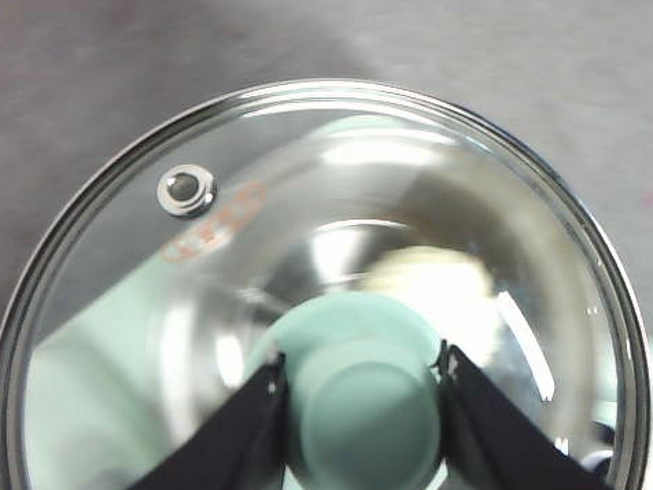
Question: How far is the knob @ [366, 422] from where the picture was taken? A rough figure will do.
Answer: 11 centimeters

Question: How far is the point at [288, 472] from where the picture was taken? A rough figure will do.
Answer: 12 centimeters

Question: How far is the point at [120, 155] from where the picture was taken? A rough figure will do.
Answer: 16 centimeters

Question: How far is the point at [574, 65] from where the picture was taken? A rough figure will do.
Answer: 39 centimeters

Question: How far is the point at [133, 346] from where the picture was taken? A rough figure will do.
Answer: 17 centimeters

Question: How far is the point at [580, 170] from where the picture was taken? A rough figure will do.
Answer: 38 centimeters

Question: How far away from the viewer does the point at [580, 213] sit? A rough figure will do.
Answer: 16 centimeters

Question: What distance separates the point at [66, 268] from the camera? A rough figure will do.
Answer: 15 centimeters

